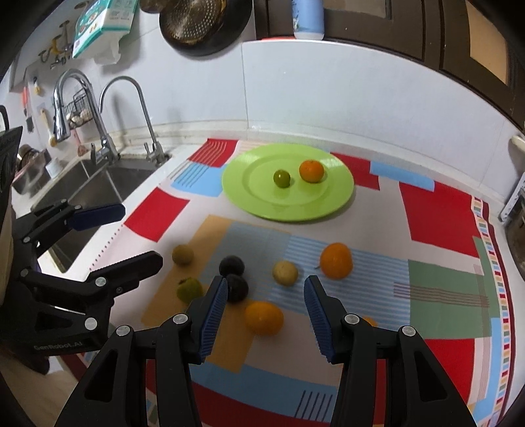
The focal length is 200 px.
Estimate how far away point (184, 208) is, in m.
0.312
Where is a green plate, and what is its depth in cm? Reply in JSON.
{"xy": [248, 184], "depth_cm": 33.4}
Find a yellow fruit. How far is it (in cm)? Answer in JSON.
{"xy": [263, 318], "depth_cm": 16.7}
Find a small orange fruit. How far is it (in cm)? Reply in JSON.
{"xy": [336, 263], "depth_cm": 19.7}
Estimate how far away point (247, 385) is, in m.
0.145
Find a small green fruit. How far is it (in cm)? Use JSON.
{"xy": [190, 288], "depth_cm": 19.4}
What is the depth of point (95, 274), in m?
0.083
